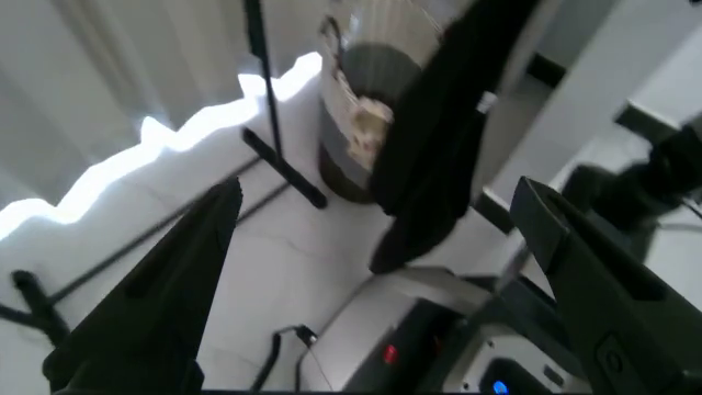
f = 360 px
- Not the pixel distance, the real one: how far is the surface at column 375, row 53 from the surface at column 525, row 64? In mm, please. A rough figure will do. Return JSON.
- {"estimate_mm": 711}
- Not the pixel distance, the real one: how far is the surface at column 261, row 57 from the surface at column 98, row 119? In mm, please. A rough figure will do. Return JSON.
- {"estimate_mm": 579}
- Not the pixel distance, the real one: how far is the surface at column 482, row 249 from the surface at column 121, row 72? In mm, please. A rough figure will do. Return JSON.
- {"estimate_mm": 1151}
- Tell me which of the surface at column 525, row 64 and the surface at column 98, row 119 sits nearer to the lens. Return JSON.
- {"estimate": "surface at column 98, row 119"}
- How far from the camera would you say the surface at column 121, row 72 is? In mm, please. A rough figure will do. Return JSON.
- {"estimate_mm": 988}
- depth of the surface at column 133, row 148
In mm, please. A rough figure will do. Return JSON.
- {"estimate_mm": 1141}
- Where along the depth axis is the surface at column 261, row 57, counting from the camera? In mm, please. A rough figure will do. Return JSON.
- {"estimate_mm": 802}
